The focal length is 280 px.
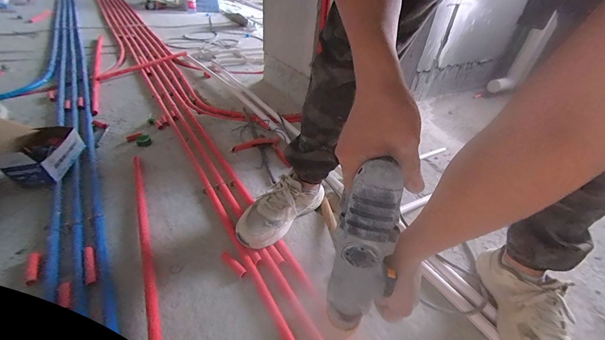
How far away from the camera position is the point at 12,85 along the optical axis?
1.419 meters

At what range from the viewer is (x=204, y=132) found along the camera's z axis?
105.9cm

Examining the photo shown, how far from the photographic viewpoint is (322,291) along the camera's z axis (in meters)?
0.584

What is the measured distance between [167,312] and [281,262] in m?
0.241

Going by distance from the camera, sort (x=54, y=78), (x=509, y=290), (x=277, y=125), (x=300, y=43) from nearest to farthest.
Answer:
(x=509, y=290)
(x=277, y=125)
(x=300, y=43)
(x=54, y=78)

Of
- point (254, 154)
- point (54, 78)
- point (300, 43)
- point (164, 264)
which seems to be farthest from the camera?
point (54, 78)

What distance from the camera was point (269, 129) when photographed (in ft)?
3.641

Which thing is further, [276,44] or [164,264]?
[276,44]

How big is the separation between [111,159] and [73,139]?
0.111 meters

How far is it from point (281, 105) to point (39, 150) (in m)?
0.900

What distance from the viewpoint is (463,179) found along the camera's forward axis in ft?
1.002

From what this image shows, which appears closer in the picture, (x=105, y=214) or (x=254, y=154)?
(x=105, y=214)

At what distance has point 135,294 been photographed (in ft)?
1.807

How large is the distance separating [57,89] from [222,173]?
1.063 meters

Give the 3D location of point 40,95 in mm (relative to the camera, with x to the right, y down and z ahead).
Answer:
(-1155, -328, 1219)

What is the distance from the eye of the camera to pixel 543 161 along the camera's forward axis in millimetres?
230

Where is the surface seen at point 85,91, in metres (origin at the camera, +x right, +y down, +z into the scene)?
(-0.993, -0.361, 1.268)

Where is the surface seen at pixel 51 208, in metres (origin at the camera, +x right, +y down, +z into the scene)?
(-0.669, 0.102, 0.736)

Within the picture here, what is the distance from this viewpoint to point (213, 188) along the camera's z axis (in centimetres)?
80.6

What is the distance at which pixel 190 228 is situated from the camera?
2.305 feet

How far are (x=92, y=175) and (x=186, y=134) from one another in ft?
1.075

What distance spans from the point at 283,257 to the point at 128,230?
1.285 ft

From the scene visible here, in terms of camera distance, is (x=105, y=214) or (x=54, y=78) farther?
(x=54, y=78)
